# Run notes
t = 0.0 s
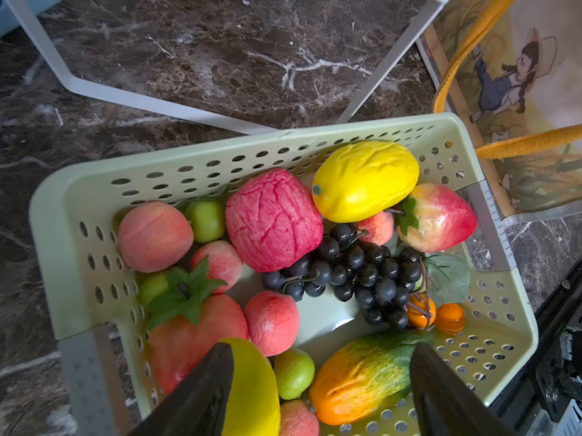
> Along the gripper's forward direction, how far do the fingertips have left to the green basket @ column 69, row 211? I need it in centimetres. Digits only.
3.5
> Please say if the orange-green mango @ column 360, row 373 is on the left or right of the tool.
right
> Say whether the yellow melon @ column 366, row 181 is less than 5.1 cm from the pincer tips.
no
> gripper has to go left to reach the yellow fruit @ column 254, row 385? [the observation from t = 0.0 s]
yes
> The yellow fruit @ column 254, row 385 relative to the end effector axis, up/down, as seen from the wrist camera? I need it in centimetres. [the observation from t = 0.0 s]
down 2.2
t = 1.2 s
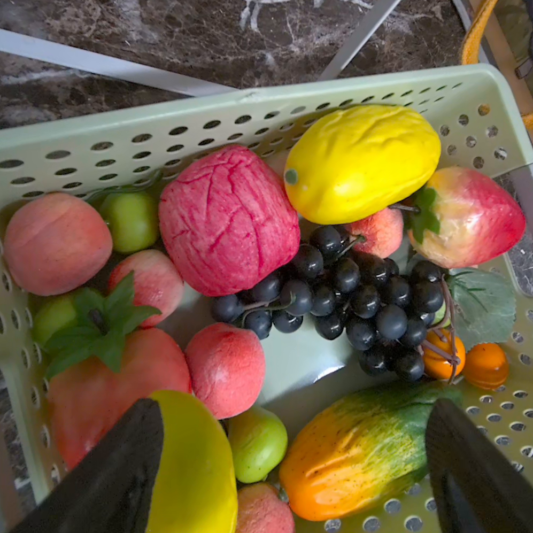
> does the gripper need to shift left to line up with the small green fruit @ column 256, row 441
yes
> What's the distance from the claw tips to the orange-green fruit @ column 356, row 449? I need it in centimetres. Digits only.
10.8
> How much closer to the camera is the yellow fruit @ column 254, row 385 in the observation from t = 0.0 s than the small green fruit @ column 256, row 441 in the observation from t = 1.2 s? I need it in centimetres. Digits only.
7.0
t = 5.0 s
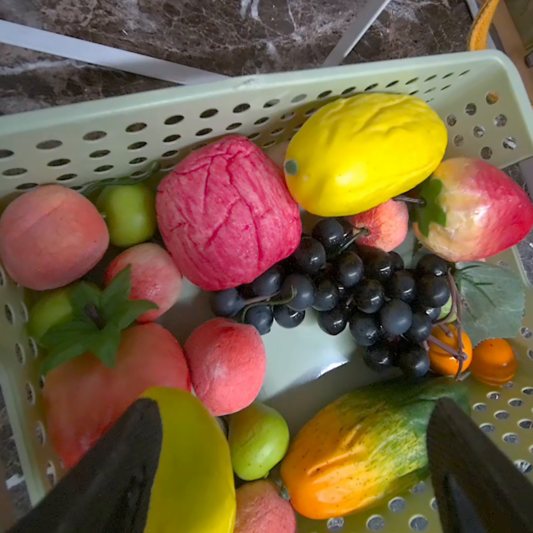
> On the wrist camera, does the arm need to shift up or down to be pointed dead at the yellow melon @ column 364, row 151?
up
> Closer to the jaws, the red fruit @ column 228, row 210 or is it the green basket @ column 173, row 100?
red fruit
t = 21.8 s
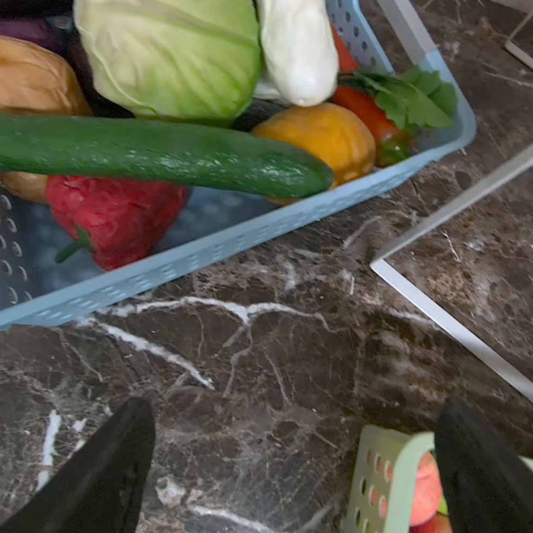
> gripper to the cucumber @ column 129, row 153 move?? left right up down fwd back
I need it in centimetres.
left 7.6; up 3.6; forward 10.5
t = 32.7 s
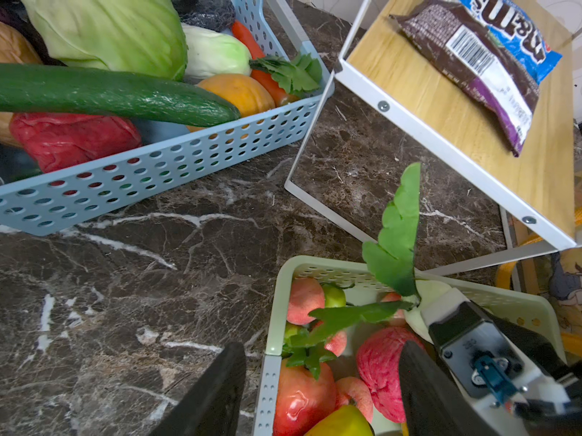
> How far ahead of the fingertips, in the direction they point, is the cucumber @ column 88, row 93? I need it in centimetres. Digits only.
12.3
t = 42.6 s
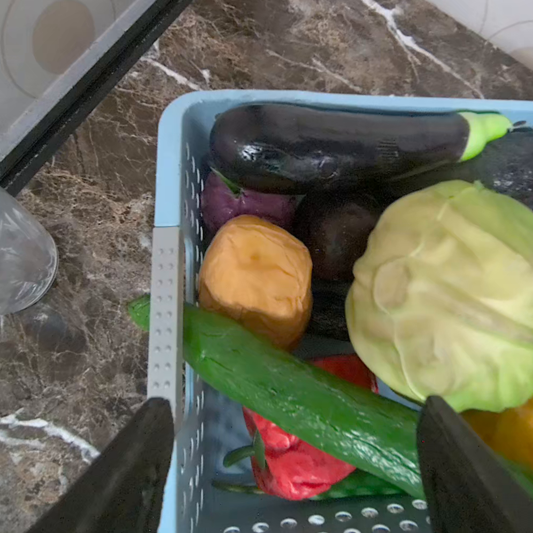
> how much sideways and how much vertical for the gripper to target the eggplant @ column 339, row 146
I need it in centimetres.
right 2.5; up 3.7
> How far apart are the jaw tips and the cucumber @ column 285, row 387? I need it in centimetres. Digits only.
5.5
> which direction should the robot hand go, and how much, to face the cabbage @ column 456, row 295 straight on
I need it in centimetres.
right 6.0; up 0.6
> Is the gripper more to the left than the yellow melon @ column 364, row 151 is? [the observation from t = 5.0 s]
yes
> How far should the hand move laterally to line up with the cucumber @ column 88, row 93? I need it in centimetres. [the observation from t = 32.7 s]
left 15.5
